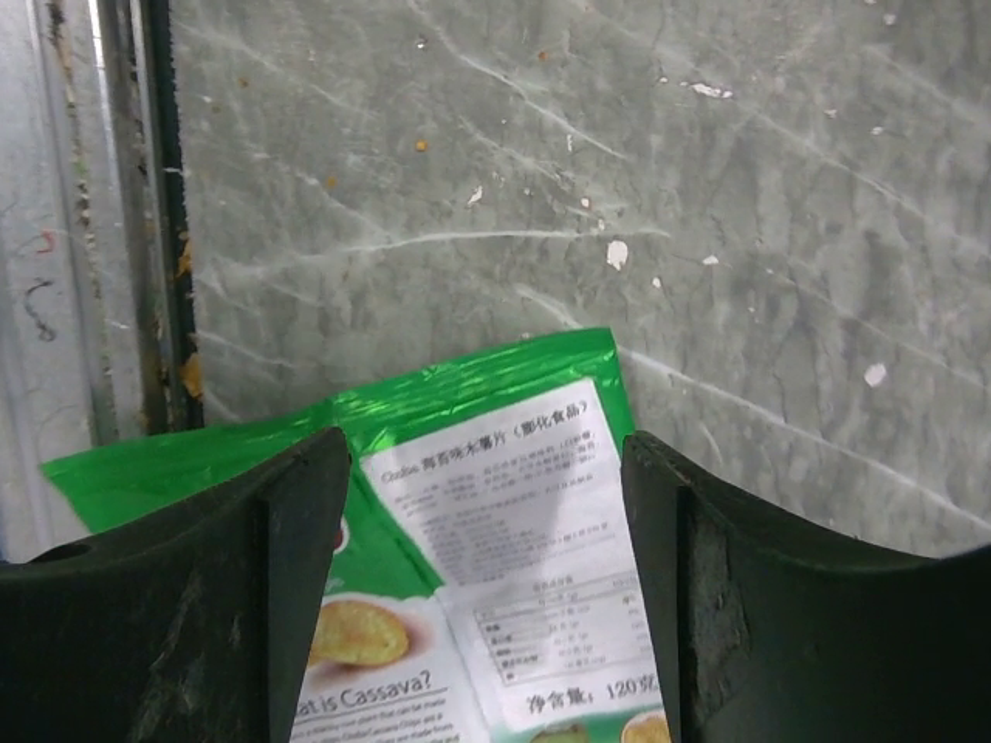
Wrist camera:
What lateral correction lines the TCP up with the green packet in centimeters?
left 0.6
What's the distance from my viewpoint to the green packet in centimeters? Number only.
22.9
